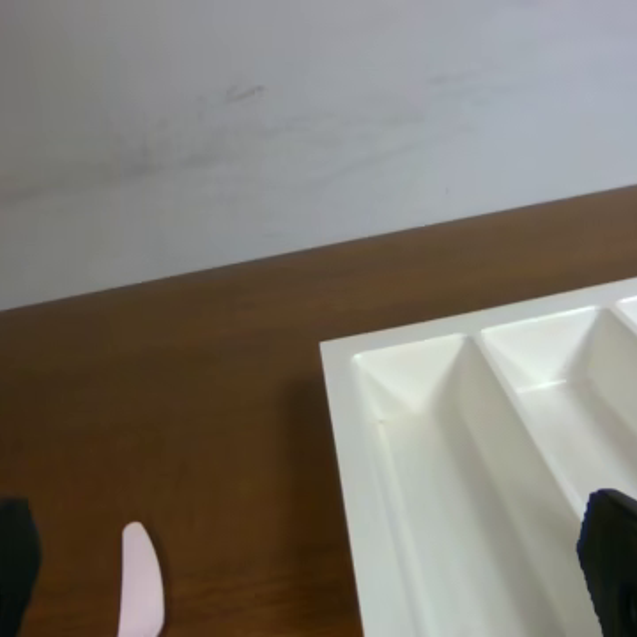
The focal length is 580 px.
Question: Is the white plastic knife at column 144, row 575 less than 10 cm away from the gripper tips or not? Answer yes or no.
Answer: No.

